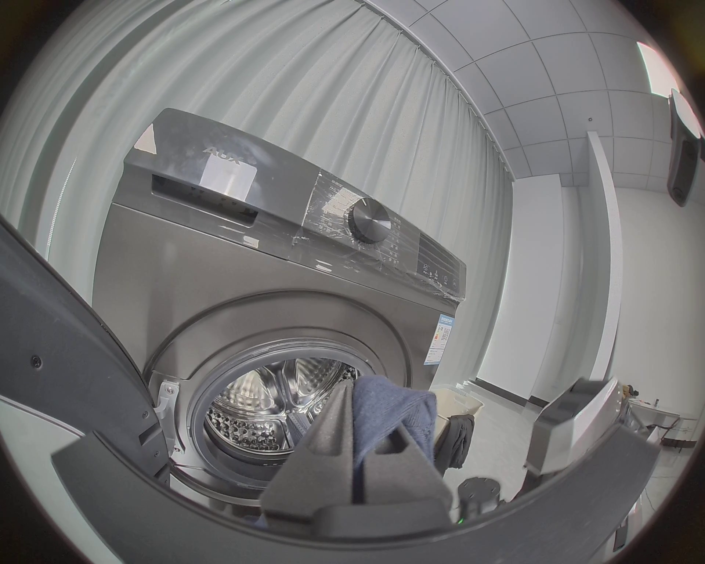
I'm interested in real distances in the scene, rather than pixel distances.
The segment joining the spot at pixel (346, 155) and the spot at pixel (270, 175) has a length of 79.8 centimeters.
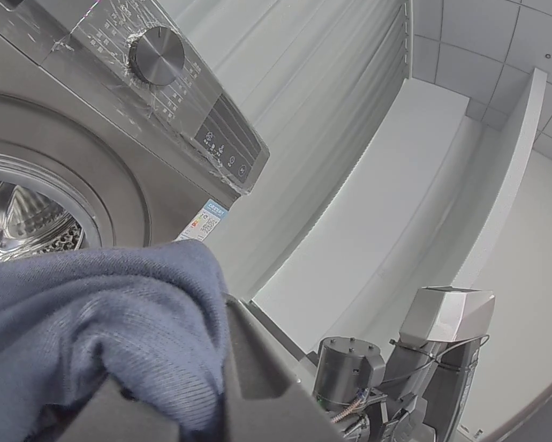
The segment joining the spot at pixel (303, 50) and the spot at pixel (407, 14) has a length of 167.6 centimeters.
